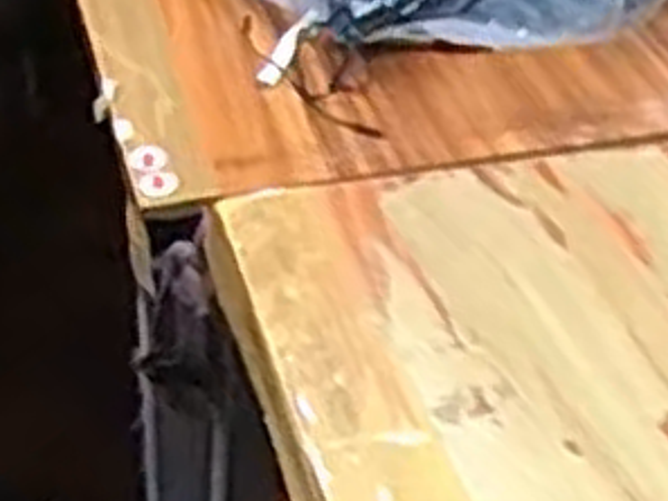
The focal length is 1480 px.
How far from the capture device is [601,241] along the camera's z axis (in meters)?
0.537

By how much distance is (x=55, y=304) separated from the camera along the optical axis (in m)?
1.484

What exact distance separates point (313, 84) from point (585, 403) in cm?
20.5

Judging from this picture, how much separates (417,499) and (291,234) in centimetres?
12.2

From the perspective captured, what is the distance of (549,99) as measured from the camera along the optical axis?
2.067ft

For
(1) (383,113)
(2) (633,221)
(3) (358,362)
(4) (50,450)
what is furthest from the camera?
(4) (50,450)

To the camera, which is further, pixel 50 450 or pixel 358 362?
pixel 50 450

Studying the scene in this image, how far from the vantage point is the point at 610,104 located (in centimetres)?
64.7

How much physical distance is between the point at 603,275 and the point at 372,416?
0.108 m

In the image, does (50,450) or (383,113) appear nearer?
(383,113)

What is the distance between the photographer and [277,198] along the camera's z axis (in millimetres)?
539

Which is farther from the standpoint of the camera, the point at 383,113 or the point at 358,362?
the point at 383,113

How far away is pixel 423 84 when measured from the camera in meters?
0.626

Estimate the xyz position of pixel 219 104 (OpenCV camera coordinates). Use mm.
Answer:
(-47, -60, 608)

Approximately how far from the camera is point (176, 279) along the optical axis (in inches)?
22.36

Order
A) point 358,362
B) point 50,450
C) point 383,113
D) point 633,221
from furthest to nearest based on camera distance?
point 50,450 > point 383,113 > point 633,221 > point 358,362

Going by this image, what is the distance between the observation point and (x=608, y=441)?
46.6 centimetres

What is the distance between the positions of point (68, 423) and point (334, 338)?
45.19 inches

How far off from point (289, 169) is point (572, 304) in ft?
0.435

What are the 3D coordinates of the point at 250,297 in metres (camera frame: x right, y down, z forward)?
(-0.028, 0.016, 0.503)

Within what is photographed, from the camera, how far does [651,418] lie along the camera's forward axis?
47.5 centimetres

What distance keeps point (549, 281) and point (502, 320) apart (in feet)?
0.090

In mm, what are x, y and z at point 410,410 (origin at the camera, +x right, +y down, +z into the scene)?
(24, 50, 469)
